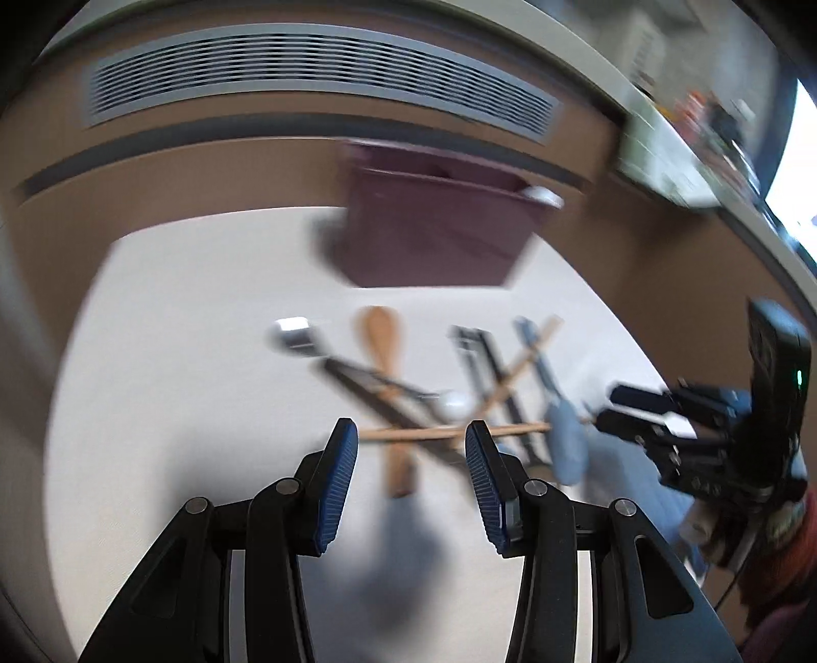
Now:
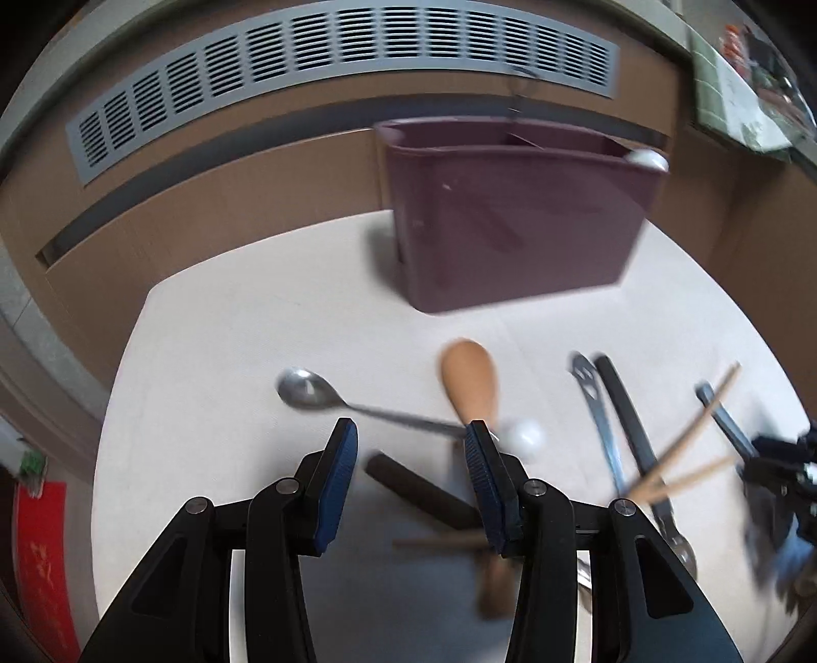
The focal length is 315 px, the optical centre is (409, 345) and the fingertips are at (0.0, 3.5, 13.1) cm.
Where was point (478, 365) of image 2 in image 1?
[389, 326]
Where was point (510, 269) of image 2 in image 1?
[421, 262]
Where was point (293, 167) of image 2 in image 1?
[265, 158]
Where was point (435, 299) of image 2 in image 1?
[367, 277]
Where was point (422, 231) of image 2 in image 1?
[368, 229]
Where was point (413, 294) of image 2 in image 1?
[351, 272]
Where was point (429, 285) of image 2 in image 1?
[365, 267]
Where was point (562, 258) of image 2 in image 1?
[460, 260]
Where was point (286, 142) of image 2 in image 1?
[264, 135]
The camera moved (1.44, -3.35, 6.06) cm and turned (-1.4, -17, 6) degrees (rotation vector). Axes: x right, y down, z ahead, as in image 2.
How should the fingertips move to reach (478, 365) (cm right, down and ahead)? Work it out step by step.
In image 1: (389, 326)
Lens distortion: small
Corrected for the turn = (389, 326) rotated by (1.4, 17, -6) degrees = (481, 315)
Shift in y = 315 - 365 = -50 px
Pixels from centre = 315 - 345 = -30 px
Depth = (focal length * move down - pixels from centre * move ahead) / shift = (315 * (-3.35) - (-30) * 6.06) / (-50) = (-1055.25 - (-181.8)) / (-50) = -873.45 / (-50) = 17.5 cm
Right of the camera = (x - centre x) * depth / focal length = (478 - 409) * 17.5 / 315 = 3.8 cm
Down from the camera = (y - centre y) * depth / focal length = (365 - 345) * 17.5 / 315 = 1.1 cm
Offset = (right, down, depth) - fingertips = (3.8, 1.1, 17.5) - (0.0, 3.5, 13.1) = (3.8, -2.4, 4.4) cm
Between the fingers? no
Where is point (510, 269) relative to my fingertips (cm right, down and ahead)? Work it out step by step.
In image 1: (421, 262)
Lens distortion: small
Corrected for the turn = (421, 262) rotated by (1.4, 17, -6) degrees = (509, 243)
Shift in y = 243 - 269 = -26 px
Pixels from centre = 243 - 345 = -102 px
Depth = (focal length * move down - pixels from centre * move ahead) / shift = (315 * (-3.35) - (-102) * 6.06) / (-26) = (-1055.25 - (-618.12)) / (-26) = -437.13 / (-26) = 16.8 cm
Right of the camera ~ 5.7 cm
Down from the camera ~ -4.2 cm
Offset = (right, down, depth) - fingertips = (5.7, -4.2, 16.8) - (0.0, 3.5, 13.1) = (5.7, -7.7, 3.7) cm
Between the fingers? no
